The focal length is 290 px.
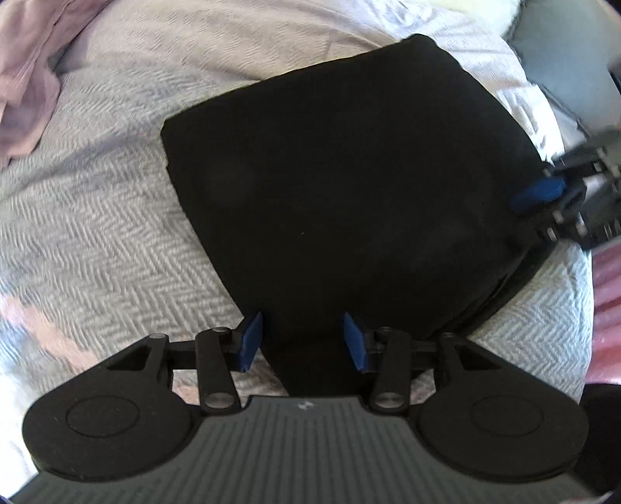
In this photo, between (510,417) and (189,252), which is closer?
(510,417)

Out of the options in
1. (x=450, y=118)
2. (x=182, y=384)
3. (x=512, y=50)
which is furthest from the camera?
(x=512, y=50)

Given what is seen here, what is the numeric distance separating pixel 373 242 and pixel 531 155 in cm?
22.5

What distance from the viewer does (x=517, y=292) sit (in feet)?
0.605

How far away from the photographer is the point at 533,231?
180mm

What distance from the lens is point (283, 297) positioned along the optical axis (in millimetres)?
150

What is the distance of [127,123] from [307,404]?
0.229 m

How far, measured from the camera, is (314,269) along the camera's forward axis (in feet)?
0.510

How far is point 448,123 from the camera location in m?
0.208

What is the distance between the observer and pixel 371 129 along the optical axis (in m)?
0.190

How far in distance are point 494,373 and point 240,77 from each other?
0.846ft

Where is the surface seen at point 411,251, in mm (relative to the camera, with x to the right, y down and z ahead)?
(62, -2, 166)

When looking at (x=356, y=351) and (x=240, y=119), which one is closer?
(x=356, y=351)

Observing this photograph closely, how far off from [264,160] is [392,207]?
85mm

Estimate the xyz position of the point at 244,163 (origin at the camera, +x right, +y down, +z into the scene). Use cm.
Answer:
(-3.9, -5.7, 17.3)

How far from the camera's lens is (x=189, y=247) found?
0.562 feet

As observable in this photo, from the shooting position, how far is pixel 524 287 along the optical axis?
187 millimetres

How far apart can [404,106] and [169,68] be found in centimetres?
20.6

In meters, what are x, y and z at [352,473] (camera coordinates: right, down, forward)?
(0.008, 0.038, 0.040)

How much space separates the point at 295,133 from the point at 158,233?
0.112 meters

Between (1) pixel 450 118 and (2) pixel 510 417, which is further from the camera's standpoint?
(1) pixel 450 118

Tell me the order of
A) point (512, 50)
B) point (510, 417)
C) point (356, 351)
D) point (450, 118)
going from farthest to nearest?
point (512, 50)
point (450, 118)
point (356, 351)
point (510, 417)

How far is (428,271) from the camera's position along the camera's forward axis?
0.538 ft
